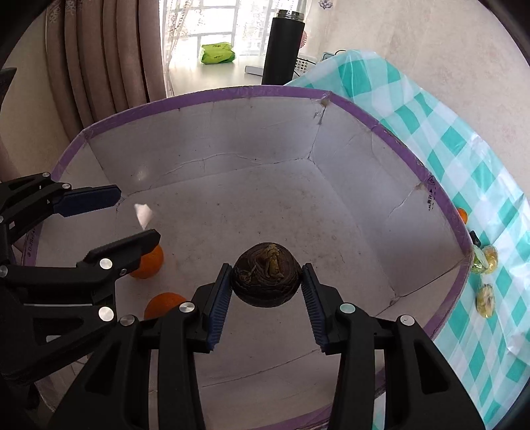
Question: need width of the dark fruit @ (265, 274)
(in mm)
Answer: About 38 mm, judging by the image.

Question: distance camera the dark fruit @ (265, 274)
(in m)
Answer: The camera is 0.108 m from the dark fruit @ (265, 274).

